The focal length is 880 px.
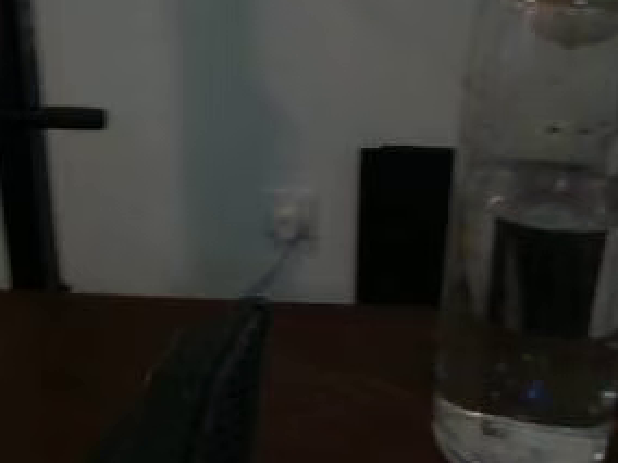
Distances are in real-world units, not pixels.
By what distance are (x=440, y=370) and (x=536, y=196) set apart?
0.09 meters

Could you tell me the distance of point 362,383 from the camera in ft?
1.32

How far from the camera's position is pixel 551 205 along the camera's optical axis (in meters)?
0.28

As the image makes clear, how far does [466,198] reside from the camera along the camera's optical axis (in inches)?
12.20

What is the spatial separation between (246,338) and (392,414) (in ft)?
0.97

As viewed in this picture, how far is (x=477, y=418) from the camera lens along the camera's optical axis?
32.8 centimetres

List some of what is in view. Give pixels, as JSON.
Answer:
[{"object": "clear water bottle", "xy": [562, 181]}]

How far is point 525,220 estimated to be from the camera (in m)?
0.29

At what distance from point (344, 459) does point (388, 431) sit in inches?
1.01

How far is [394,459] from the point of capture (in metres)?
0.36

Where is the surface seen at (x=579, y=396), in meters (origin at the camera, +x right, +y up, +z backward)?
(0.097, -0.059, -0.311)

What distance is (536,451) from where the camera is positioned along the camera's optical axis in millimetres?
322

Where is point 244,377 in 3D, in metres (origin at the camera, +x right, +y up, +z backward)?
(-0.007, -0.015, -0.095)

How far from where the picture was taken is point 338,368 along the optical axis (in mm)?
414

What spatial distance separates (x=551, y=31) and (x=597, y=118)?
31mm
